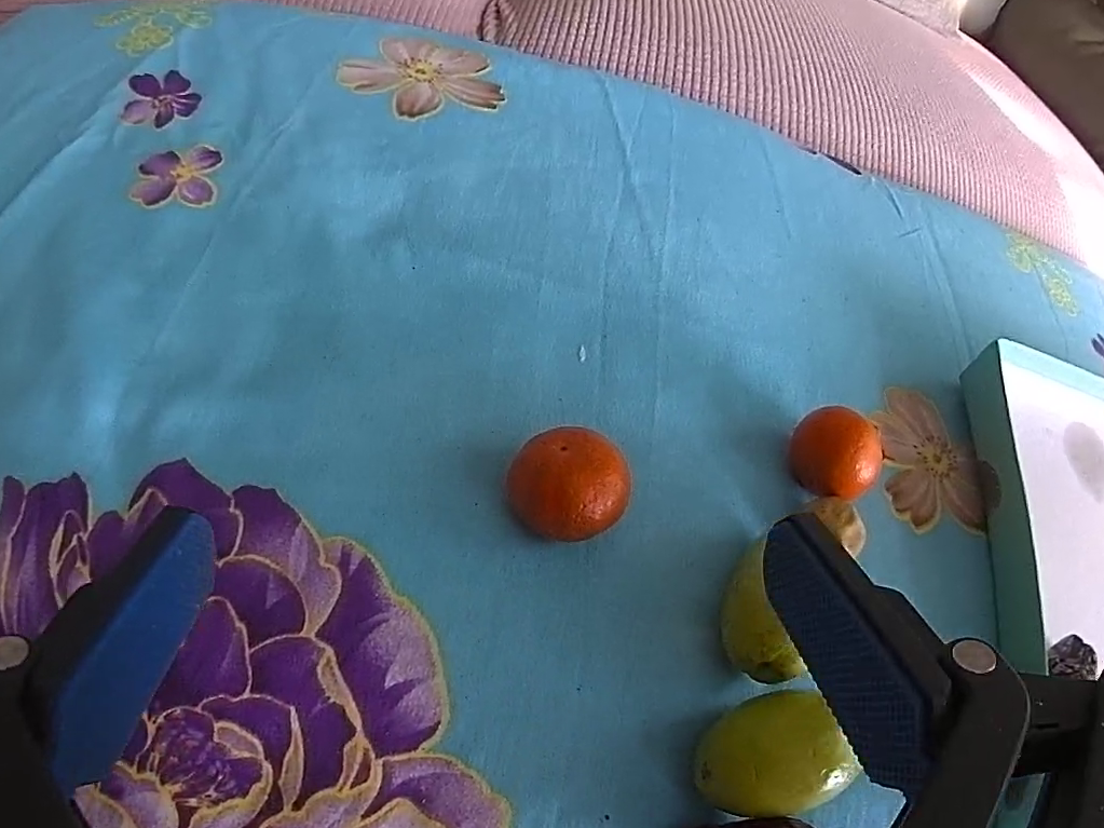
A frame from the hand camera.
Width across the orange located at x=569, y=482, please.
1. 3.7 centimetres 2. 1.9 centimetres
1.
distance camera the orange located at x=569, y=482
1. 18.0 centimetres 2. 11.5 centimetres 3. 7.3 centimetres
1.
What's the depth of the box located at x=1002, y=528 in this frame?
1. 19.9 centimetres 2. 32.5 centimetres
1.
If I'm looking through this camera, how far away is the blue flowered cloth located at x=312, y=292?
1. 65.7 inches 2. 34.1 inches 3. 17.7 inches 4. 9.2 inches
4.
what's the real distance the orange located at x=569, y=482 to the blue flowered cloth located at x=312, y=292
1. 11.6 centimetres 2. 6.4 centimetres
1.
